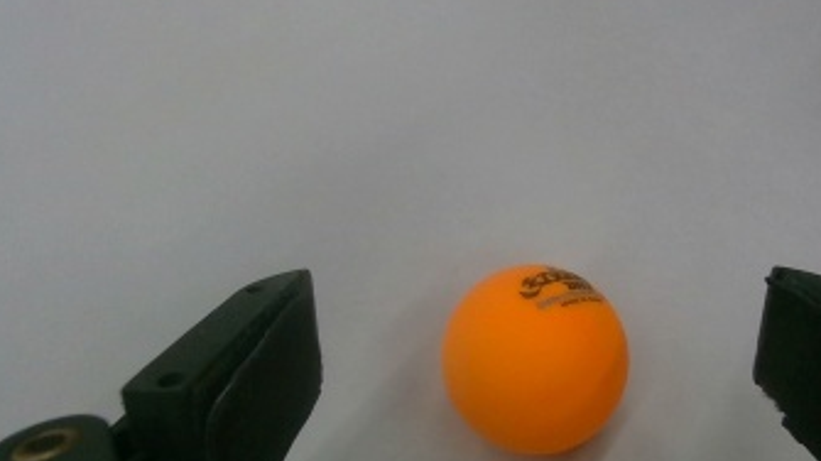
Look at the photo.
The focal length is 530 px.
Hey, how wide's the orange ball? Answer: 4 centimetres
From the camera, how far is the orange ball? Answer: 10 centimetres
